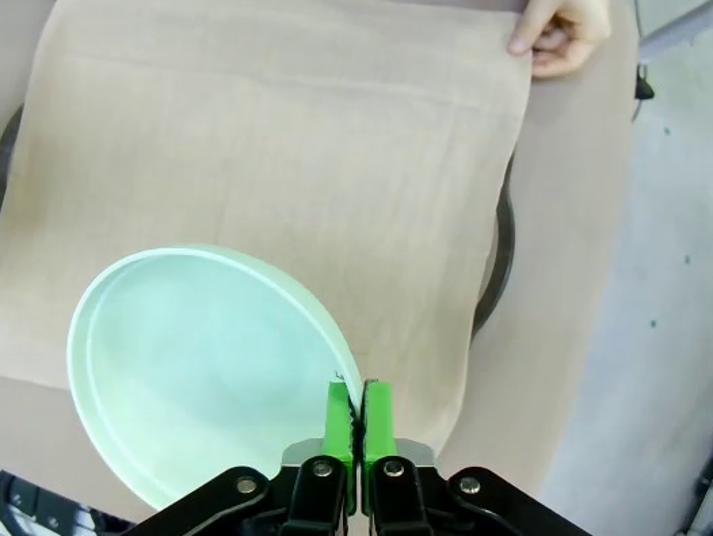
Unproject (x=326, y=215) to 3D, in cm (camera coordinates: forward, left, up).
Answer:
(36.9, 2.3, 4.0)

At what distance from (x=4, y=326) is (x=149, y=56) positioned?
0.887 feet

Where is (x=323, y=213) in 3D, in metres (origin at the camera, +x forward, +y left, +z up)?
(0.369, 0.025, 0.041)

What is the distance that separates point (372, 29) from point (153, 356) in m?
0.308

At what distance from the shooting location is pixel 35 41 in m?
0.347

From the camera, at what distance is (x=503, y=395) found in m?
0.393

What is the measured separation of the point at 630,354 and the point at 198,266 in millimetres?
1486

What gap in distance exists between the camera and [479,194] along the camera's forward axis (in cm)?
36.9

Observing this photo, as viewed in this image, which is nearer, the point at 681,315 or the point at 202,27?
the point at 202,27

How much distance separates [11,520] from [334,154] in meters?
0.671

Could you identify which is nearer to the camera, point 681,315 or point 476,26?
point 476,26

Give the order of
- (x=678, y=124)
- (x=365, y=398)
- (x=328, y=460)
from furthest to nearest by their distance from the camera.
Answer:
(x=678, y=124), (x=365, y=398), (x=328, y=460)

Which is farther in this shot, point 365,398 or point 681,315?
point 681,315

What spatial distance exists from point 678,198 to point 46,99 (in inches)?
62.01

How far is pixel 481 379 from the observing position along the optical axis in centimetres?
39.0

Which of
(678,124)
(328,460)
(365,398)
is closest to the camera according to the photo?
(328,460)

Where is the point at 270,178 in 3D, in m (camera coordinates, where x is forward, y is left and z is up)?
(0.366, 0.065, 0.068)

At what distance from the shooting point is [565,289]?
38.9 centimetres

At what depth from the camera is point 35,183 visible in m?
0.355

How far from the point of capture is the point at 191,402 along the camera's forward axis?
0.172m

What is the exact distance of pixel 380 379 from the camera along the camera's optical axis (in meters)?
0.378

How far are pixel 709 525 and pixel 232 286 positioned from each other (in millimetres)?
1883

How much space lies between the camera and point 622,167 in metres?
0.384
